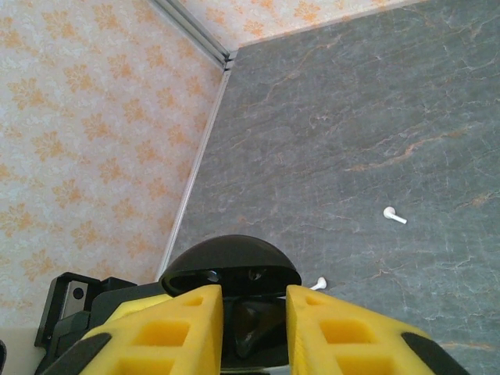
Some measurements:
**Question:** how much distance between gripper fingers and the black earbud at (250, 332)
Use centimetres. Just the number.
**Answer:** 1.2

